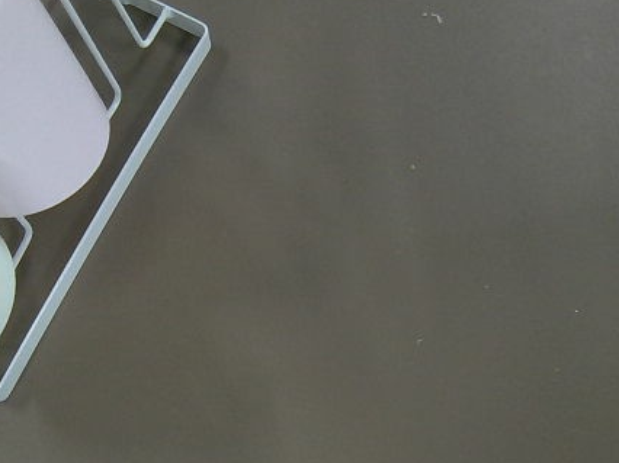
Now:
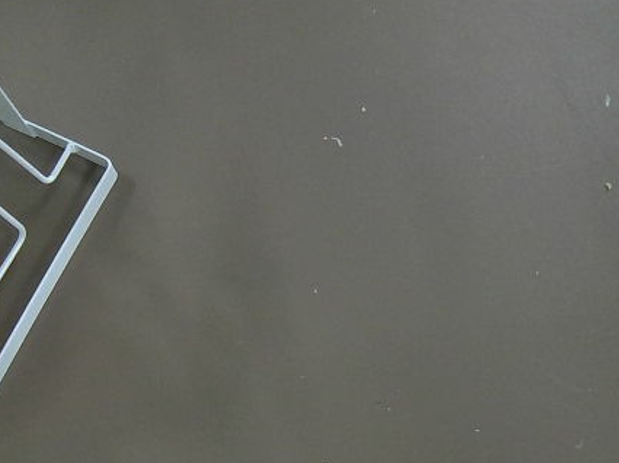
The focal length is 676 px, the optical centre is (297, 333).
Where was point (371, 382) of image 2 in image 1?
[468, 260]
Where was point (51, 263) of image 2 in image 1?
[144, 131]
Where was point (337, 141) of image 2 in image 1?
[437, 18]
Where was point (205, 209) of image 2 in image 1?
[300, 82]
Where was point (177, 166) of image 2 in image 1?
[272, 38]
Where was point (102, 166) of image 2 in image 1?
[196, 35]
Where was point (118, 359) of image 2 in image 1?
[211, 228]
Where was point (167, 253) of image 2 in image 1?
[261, 125]
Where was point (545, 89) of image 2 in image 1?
out of view
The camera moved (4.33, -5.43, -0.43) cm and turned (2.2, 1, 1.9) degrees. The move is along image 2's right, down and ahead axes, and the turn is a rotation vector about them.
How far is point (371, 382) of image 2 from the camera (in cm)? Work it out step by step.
Match in image 1: (468, 260)
Lens distortion: small
Without the rotation = (468, 260) rotated by (-2.2, -1, -1.9) degrees = (453, 281)
Parallax in y = 281 - 382 = -101 px
Pixels from centre = 281 - 333 = -52 px
Depth = (focal length · move down - pixels from centre · move ahead) / parallax = (676 · (-5.43) - (-52) · (-0.43)) / (-101) = (-3670.68 - 22.36) / (-101) = -3693.04 / (-101) = 36.6 cm
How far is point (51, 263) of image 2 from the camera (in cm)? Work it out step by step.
Match in image 1: (144, 131)
Lens distortion: small
Without the rotation = (144, 131) rotated by (-2.2, -1, -1.9) degrees = (127, 164)
Parallax in y = 164 - 263 = -99 px
Pixels from centre = 164 - 333 = -169 px
Depth = (focal length · move down - pixels from centre · move ahead) / parallax = (676 · (-5.43) - (-169) · (-0.43)) / (-99) = (-3670.68 - 72.67) / (-99) = -3743.35 / (-99) = 37.8 cm
